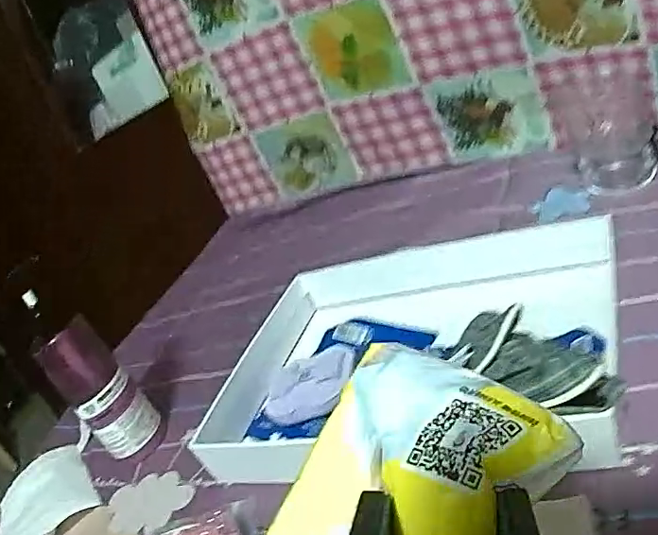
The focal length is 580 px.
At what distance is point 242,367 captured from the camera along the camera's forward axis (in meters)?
0.432

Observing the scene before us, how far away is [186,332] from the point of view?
2.107 ft

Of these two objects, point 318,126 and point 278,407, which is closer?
point 278,407

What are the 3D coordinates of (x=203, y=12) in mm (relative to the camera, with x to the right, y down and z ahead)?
(-166, -320, 670)

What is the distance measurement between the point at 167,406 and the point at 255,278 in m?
0.209

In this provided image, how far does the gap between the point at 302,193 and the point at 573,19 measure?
42.8cm

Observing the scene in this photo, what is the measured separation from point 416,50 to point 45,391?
4.964ft

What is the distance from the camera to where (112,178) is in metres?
0.963

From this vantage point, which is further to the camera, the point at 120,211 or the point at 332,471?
the point at 120,211

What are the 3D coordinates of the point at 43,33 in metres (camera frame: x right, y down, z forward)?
(-0.521, -0.428, 0.891)

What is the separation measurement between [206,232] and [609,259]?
679mm

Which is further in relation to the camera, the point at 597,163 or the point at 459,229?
the point at 459,229

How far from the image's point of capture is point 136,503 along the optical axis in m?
0.413

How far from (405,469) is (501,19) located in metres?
0.544

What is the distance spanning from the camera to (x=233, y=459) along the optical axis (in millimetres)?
356

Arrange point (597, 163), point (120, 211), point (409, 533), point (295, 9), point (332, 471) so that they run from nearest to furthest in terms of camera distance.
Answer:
1. point (409, 533)
2. point (332, 471)
3. point (597, 163)
4. point (295, 9)
5. point (120, 211)

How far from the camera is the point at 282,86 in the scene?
0.706 m

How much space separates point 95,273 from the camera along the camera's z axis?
114.4 cm

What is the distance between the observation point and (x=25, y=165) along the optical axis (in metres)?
1.046

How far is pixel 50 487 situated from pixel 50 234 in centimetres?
79.2

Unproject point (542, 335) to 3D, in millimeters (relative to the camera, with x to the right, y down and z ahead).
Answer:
(139, 43, 361)

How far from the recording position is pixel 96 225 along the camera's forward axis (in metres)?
1.053

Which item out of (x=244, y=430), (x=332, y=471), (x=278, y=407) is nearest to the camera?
(x=332, y=471)
